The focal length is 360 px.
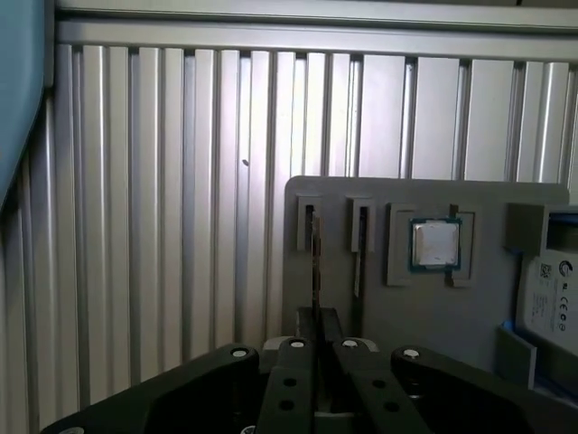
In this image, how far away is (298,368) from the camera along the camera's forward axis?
0.324 feet

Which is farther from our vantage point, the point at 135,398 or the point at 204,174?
the point at 204,174

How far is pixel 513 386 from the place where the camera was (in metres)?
0.09

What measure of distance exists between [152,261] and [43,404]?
0.469 feet

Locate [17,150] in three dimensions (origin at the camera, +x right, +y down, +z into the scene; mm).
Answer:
(-177, -46, 229)

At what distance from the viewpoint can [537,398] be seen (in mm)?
83

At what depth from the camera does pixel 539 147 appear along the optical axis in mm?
260

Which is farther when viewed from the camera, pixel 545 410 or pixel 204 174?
pixel 204 174

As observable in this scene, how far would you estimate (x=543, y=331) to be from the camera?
0.754ft

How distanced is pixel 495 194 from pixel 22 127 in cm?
32.3

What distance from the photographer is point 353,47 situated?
0.826 feet

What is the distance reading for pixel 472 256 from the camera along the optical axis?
0.25m

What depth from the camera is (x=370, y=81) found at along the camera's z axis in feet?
0.83

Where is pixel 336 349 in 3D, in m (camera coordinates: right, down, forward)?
(0.015, 0.041, 0.113)

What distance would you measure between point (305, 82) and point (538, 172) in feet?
0.60

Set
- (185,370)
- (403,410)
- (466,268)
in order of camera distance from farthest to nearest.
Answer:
(466,268), (185,370), (403,410)

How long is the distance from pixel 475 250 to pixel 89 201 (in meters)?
0.28

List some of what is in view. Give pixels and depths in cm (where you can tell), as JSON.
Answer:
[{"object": "ram", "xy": [315, 262]}, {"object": "grey holder", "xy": [361, 193], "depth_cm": 25.2}]
